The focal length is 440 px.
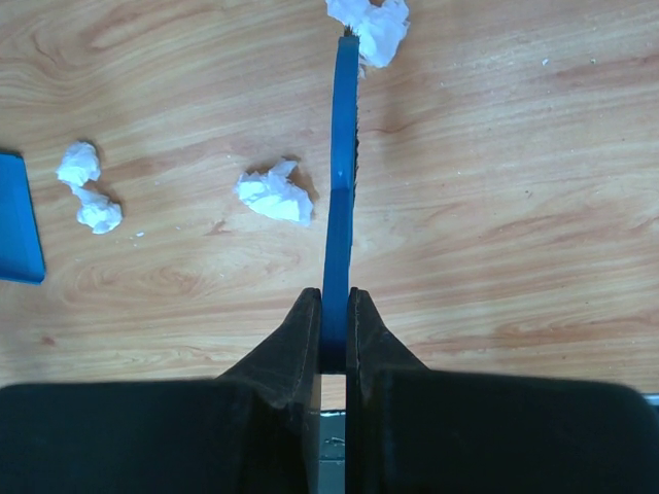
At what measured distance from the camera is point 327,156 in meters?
0.314

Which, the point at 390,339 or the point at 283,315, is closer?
the point at 390,339

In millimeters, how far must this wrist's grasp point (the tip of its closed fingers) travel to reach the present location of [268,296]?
238

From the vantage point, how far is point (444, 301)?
347 millimetres

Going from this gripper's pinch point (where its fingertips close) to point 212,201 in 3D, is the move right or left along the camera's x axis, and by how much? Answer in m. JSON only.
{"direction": "left", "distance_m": 0.087}

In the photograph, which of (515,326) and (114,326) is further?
(114,326)

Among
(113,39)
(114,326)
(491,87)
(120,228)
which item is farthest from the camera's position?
(114,326)

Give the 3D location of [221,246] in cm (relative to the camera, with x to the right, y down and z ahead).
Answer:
(-8.9, 0.0, 36.8)

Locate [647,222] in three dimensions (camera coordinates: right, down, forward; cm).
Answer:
(21.1, -1.6, 28.9)

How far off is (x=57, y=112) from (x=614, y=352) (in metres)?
0.471

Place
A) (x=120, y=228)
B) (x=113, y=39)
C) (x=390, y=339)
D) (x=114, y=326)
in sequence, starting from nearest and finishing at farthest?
(x=390, y=339)
(x=113, y=39)
(x=120, y=228)
(x=114, y=326)

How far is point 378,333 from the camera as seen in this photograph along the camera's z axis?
9.9 centimetres

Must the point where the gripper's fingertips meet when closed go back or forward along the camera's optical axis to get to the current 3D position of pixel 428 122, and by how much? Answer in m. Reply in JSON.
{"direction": "forward", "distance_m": 0.140}

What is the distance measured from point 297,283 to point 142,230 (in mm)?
140

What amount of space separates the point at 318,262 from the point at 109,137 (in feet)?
0.626

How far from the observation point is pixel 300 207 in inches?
12.38

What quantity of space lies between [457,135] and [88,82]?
0.889 ft

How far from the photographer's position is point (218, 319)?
15.95 inches

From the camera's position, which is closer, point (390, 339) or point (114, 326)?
point (390, 339)

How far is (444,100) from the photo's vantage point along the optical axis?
0.281m

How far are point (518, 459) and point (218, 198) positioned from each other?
337mm

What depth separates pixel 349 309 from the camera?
117mm

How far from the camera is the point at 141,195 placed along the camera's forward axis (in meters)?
0.361

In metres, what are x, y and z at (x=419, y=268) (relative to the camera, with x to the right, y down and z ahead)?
(0.069, 0.016, 0.339)

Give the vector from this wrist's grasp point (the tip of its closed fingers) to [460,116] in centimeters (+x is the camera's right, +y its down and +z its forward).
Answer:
(9.0, -10.1, 13.4)

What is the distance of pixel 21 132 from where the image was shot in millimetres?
358

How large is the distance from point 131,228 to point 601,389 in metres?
0.395
